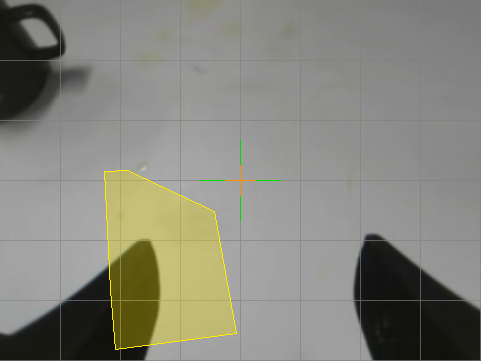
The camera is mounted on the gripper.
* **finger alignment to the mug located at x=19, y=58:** 20.0cm left; 2.5cm up.
